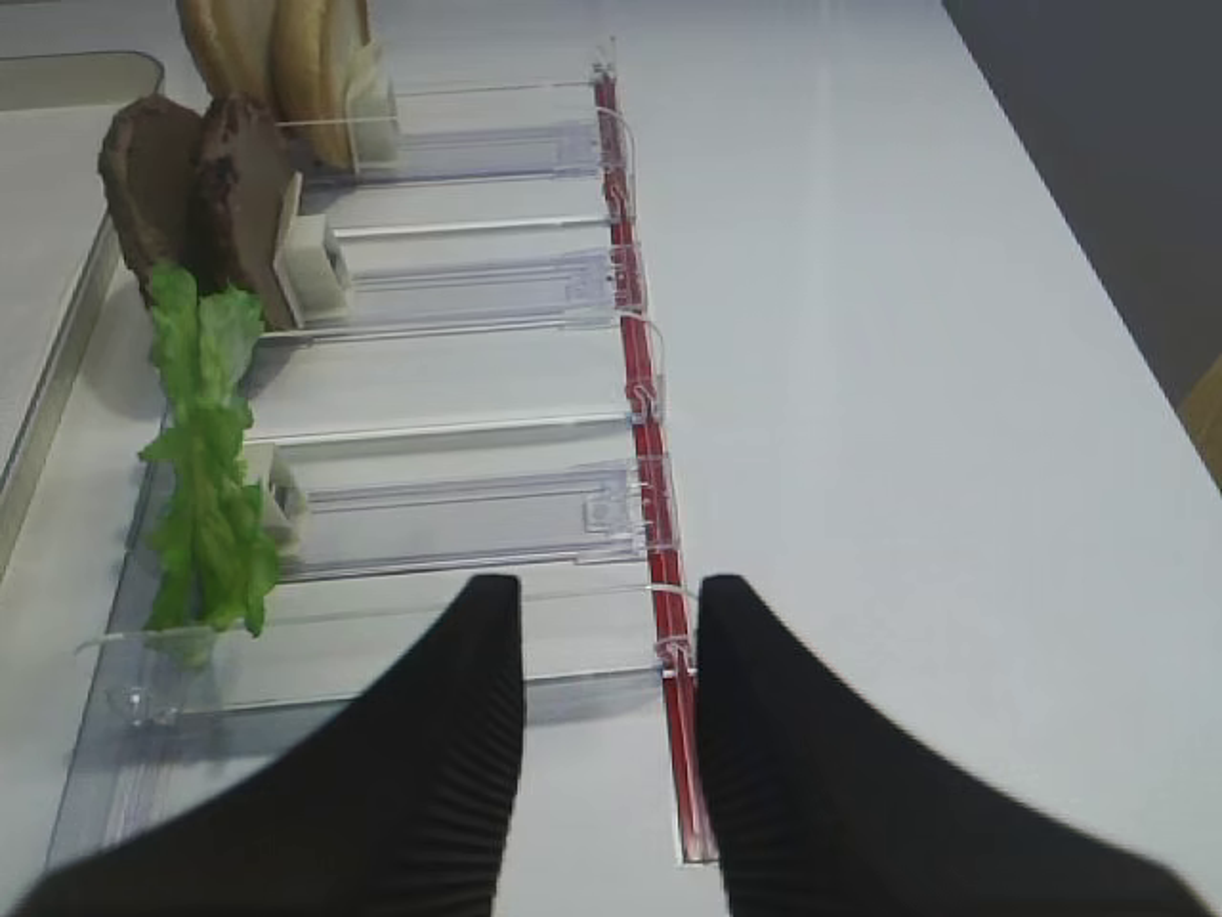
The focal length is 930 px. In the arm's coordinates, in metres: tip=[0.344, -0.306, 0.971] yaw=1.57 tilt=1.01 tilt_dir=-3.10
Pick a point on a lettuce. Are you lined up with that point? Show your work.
Lettuce: at (210, 539)
Going straight down, the gripper lands at: (645, 888)
Offset right in the picture ≈ -0.110 m
Offset up in the picture ≈ 0.069 m
Picture right, in the arm's axes = (cos(yaw), sin(yaw)) = (cos(1.57), sin(1.57)) = (0.001, 1.000)
Picture up, in the arm's axes = (-sin(yaw), cos(yaw)) = (-1.000, 0.001)
Move = offset right · picture right + offset up · picture up = -0.110 · (0.001, 1.000) + 0.069 · (-1.000, 0.001) = (-0.069, -0.110) m
Target = tip + move = (0.344, -0.306) + (-0.069, -0.110) = (0.275, -0.416) m
Length of the move = √((-0.069)² + (-0.110)²) = 0.130 m
Lined up (within 0.02 m)? 0.130 ≥ 0.02, so no
